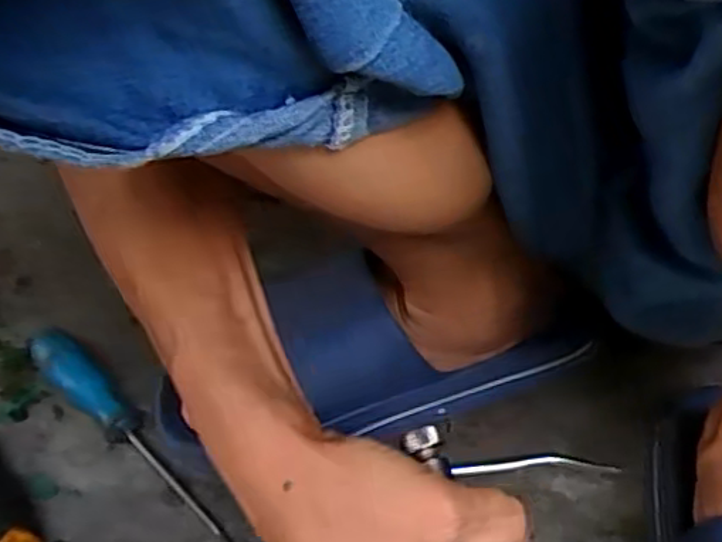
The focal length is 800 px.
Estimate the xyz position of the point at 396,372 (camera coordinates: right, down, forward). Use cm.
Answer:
(2.1, 6.0, 47.2)

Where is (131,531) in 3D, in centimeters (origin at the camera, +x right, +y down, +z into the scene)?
(-12.6, 14.4, 45.0)

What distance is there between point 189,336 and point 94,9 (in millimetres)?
170

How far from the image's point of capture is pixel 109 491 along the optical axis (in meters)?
0.474

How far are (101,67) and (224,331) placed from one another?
16.5 centimetres

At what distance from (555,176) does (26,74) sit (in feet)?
0.654

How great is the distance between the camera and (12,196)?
695 millimetres

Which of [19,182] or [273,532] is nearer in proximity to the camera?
[273,532]

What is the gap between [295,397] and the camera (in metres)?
0.342

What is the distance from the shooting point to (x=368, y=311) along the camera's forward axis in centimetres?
47.1

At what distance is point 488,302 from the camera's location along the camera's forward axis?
1.415 feet

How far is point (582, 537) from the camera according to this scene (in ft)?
1.410

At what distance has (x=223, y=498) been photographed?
448mm

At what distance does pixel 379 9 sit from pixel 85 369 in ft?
1.252

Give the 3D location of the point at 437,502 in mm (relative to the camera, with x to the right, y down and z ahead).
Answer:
(29, 88, 298)

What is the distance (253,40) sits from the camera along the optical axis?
7.54 inches

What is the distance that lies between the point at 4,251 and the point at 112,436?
0.209 m

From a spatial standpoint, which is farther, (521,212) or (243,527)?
(243,527)

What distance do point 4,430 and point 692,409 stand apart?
403 mm

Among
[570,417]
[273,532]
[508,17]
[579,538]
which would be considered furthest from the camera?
[570,417]

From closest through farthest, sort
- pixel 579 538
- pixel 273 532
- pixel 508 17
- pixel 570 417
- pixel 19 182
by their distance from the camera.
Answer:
pixel 508 17 → pixel 273 532 → pixel 579 538 → pixel 570 417 → pixel 19 182

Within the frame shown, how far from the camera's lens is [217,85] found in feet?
0.670

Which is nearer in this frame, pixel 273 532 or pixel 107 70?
pixel 107 70
